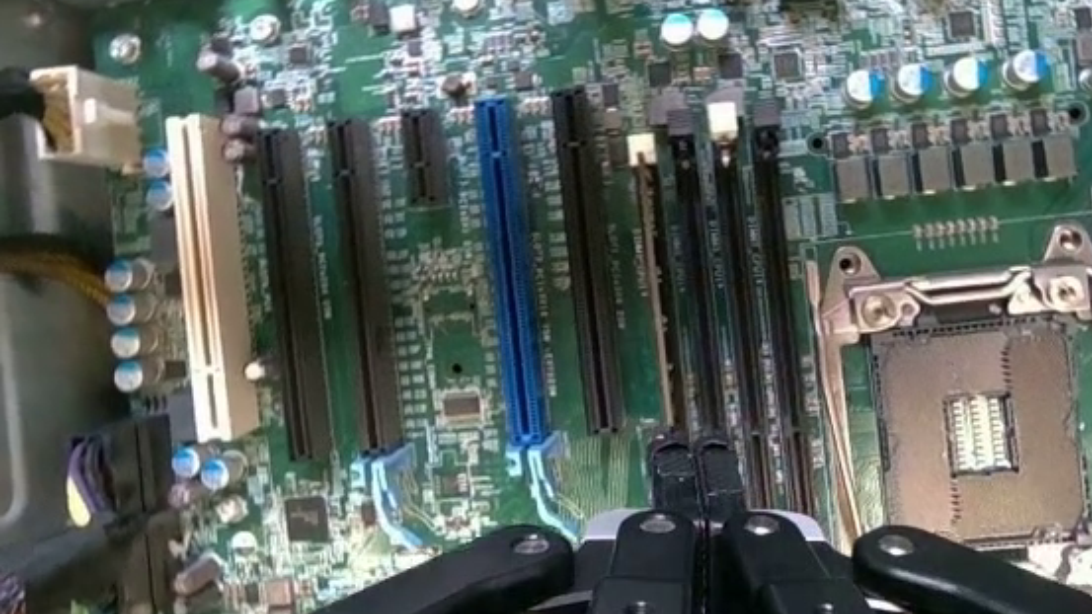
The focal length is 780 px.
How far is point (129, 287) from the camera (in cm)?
21.0
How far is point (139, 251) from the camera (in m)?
0.218
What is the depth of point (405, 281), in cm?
21.3
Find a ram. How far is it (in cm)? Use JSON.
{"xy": [650, 299], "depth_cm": 20.6}
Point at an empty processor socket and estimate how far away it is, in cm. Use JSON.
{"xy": [978, 425], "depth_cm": 19.9}
